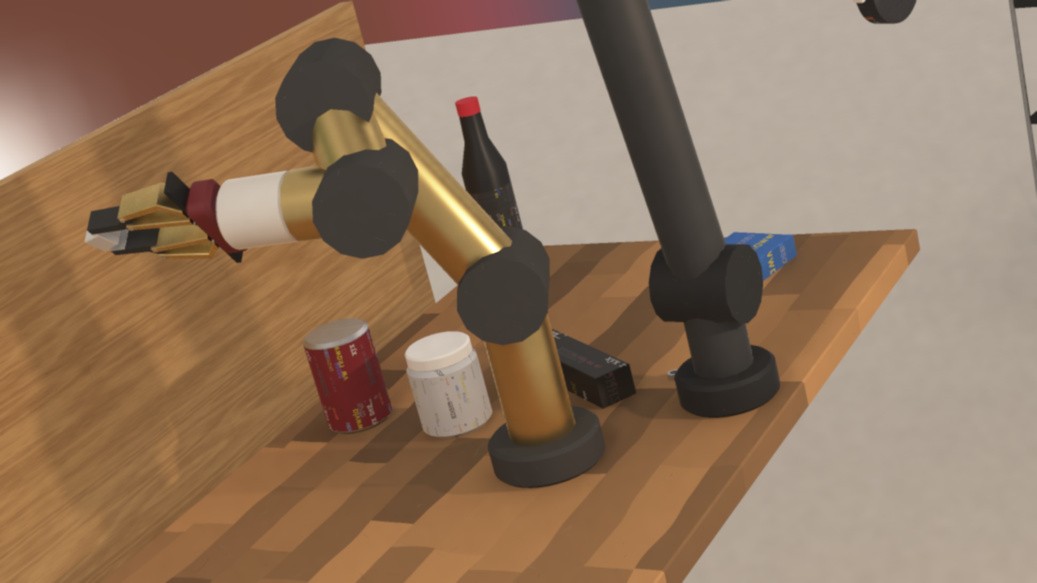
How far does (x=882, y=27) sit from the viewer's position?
5.884 m

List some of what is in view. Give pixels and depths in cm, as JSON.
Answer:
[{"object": "jar", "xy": [447, 385], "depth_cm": 180.7}]

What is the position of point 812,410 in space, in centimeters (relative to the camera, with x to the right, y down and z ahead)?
(56.7, 22.9, 335.9)

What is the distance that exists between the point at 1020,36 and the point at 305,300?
147.46 inches

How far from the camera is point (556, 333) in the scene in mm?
1942

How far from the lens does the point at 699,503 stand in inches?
62.06

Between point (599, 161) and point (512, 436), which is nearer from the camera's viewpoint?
point (512, 436)

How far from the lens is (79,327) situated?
189.4cm

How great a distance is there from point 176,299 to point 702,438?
680 mm

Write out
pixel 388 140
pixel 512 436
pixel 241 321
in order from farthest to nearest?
pixel 241 321, pixel 512 436, pixel 388 140

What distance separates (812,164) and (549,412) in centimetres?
317.7

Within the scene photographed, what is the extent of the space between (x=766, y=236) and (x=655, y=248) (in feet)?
0.597

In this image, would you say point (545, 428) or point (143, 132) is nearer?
point (545, 428)

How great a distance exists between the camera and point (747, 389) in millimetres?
1713

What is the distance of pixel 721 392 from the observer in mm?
1713

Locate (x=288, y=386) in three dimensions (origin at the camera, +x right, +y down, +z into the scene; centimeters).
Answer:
(-29.0, 12.0, 219.9)

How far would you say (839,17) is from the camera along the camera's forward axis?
20.205 ft

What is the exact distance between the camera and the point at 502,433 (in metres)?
1.732
